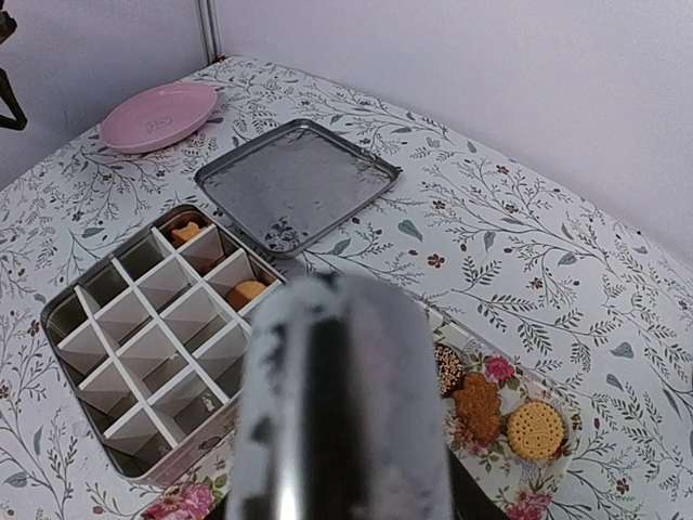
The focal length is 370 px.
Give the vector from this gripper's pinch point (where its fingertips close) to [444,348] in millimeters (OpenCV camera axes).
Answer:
(73, 17, 180)

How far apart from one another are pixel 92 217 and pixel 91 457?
0.960ft

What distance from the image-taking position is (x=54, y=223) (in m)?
0.377

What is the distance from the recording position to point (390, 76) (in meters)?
0.523

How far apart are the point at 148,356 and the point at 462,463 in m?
0.258

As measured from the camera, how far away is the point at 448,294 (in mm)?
329

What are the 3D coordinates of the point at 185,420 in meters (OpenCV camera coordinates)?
(-0.123, 0.123, 0.243)

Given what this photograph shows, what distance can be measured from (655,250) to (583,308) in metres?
0.186

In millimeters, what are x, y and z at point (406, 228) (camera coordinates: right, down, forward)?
(61, -31, 379)

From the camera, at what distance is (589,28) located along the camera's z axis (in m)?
0.301

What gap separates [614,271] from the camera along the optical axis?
0.348m

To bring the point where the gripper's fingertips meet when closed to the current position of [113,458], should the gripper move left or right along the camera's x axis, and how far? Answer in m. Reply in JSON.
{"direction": "left", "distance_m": 0.154}

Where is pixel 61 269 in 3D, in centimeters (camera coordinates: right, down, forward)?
(-32.7, 1.3, 33.3)

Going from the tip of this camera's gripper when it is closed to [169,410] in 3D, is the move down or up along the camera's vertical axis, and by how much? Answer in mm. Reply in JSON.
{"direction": "down", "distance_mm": 58}

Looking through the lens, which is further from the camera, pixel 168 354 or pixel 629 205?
pixel 629 205

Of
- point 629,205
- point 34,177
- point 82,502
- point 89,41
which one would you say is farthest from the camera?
point 89,41

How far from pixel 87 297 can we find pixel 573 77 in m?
0.565

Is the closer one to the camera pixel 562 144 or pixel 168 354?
pixel 168 354

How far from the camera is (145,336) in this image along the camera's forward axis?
9.46 inches

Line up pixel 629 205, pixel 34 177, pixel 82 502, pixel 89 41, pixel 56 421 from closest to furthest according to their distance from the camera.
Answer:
pixel 82 502 → pixel 56 421 → pixel 629 205 → pixel 34 177 → pixel 89 41

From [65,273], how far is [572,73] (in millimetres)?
635

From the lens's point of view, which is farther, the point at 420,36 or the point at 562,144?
the point at 420,36

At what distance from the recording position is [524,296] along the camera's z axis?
327 millimetres

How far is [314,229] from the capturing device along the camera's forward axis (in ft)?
1.218

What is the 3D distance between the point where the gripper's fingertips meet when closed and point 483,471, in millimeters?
196

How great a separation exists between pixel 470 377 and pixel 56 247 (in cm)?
46.9

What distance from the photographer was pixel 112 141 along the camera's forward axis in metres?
0.469
